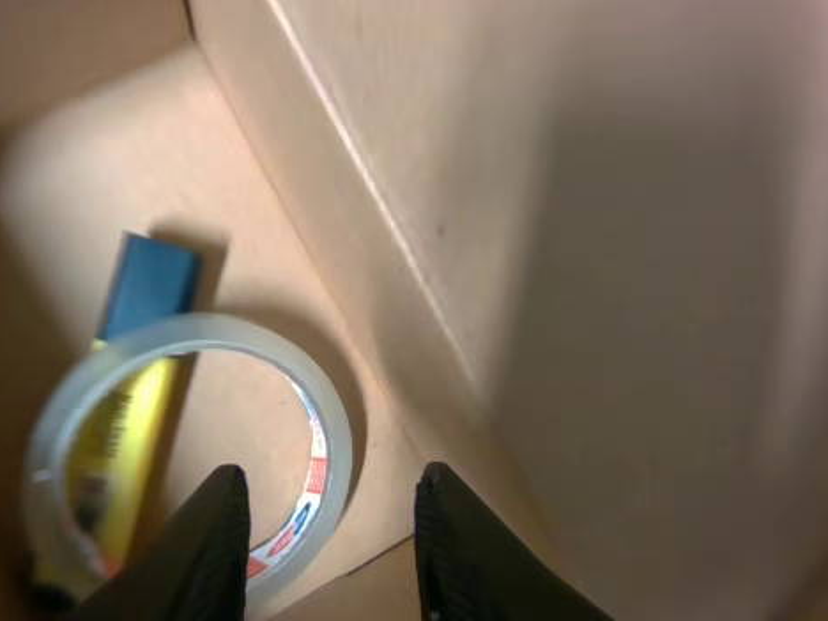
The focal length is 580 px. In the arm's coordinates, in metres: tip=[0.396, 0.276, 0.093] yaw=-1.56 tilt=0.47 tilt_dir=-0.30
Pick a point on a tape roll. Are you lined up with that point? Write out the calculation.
Tape roll: at (190, 331)
Spot straight below the gripper: (283, 409)
Offset right in the picture ≈ -0.030 m
Offset up in the picture ≈ 0.027 m
Picture right, in the arm's axes = (cos(yaw), sin(yaw)) = (cos(-1.56), sin(-1.56)) = (0.011, -1.000)
Picture up, in the arm's axes = (-sin(yaw), cos(yaw)) = (1.000, 0.011)
Move = offset right · picture right + offset up · picture up = -0.030 · (0.011, -1.000) + 0.027 · (1.000, 0.011) = (0.027, 0.030) m
New position = tip + move = (0.396, 0.276) + (0.027, 0.030) = (0.423, 0.306) m
Length of the move = √(0.027² + 0.030²) = 0.040 m
Lined up (within 0.02 m)? 0.040 ≥ 0.02, so no
